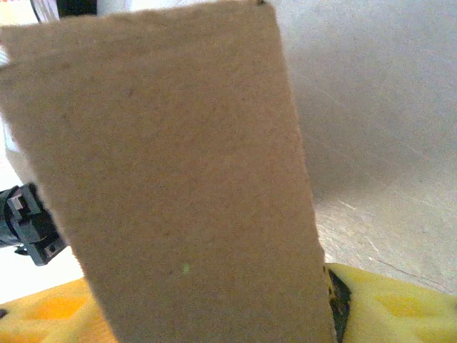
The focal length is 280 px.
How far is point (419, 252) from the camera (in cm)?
9.7
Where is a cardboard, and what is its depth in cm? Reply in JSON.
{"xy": [153, 119], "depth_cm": 5.0}
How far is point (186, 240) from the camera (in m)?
0.056
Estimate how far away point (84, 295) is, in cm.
6.9
